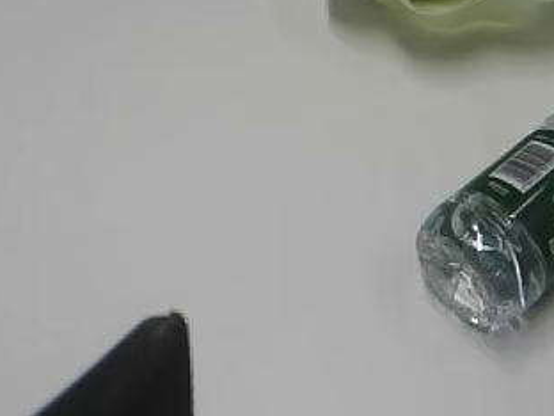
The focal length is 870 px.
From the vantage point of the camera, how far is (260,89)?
51.1 cm

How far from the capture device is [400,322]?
0.40 metres

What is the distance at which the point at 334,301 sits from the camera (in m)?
0.41

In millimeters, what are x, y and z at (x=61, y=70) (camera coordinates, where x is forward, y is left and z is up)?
(542, 130, 84)

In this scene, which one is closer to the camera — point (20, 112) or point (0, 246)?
point (0, 246)

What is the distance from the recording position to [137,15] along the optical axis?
0.57m

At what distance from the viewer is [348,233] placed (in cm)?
43.7

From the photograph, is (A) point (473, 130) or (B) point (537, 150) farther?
(A) point (473, 130)

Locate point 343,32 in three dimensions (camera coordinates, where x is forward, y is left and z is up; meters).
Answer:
(0.535, -0.041, 0.109)

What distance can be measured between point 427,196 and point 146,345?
351mm

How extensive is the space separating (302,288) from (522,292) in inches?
4.23

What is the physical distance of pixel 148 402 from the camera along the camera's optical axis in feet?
0.34

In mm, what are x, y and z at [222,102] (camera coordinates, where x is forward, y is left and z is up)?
(508, 31, 61)

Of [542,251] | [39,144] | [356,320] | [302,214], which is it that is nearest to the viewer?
[542,251]

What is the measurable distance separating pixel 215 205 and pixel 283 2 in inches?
6.70

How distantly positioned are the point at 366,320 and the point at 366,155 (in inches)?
4.03

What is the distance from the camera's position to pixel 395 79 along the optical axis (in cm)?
50.4

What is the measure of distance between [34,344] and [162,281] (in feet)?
0.20

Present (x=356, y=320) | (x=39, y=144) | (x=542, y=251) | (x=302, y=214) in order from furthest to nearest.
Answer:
(x=39, y=144) > (x=302, y=214) > (x=356, y=320) > (x=542, y=251)

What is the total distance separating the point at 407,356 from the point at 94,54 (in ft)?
0.93

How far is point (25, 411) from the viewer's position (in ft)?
1.31

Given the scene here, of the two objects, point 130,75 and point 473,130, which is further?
point 130,75

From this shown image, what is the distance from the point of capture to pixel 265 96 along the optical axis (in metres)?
0.51
